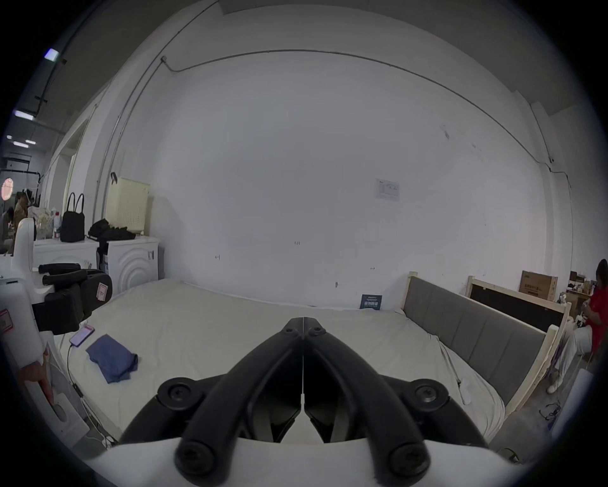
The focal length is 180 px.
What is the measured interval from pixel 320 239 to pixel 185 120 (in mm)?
1896

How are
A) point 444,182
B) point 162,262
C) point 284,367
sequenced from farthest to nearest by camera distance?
point 162,262
point 444,182
point 284,367

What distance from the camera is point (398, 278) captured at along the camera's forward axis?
4.391 ft

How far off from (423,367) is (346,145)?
1.561m

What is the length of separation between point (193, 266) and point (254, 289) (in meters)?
0.601

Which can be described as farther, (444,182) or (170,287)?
(444,182)

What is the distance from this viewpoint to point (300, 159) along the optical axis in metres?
1.330

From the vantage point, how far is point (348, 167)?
132.1cm

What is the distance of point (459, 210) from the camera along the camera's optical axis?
50.83 inches

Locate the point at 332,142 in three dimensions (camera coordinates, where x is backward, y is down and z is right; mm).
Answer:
(-1315, -826, 228)

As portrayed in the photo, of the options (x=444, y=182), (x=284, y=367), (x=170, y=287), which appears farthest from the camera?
(x=444, y=182)

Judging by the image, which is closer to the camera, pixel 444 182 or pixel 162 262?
pixel 444 182

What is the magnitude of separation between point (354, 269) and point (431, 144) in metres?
1.427

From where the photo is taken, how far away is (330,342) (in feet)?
0.263

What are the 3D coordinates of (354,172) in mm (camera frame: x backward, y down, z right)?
(-1321, -567, 402)

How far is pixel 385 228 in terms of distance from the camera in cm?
133.1

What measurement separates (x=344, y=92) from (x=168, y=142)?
73.81 inches

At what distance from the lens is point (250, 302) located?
118.7cm

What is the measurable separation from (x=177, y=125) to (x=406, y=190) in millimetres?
2397

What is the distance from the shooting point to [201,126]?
1345mm

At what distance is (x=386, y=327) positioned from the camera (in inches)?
38.85

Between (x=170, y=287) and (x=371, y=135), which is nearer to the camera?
(x=170, y=287)

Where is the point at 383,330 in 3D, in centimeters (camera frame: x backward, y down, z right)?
(-93.6, 52.3, 47.5)
